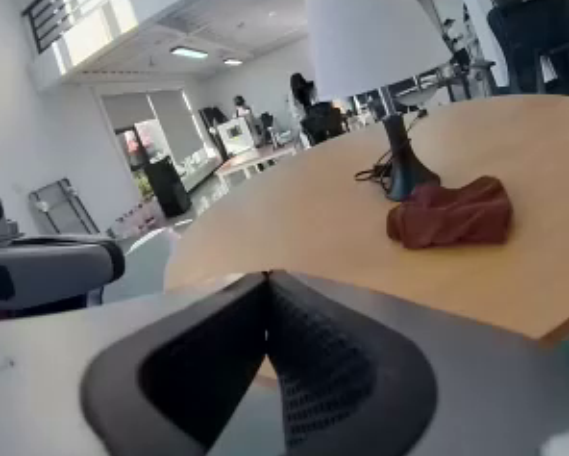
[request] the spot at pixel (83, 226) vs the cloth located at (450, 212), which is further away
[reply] Between the spot at pixel (83, 226) and the cloth located at (450, 212), the one lying at greater depth is the spot at pixel (83, 226).
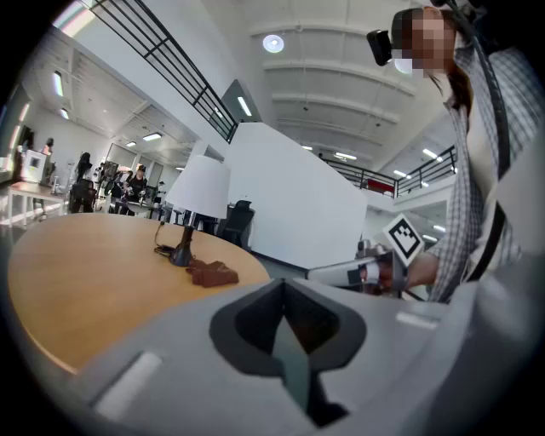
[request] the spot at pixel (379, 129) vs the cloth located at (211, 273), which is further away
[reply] Between the spot at pixel (379, 129) and the cloth located at (211, 273), the one lying at greater depth is the spot at pixel (379, 129).
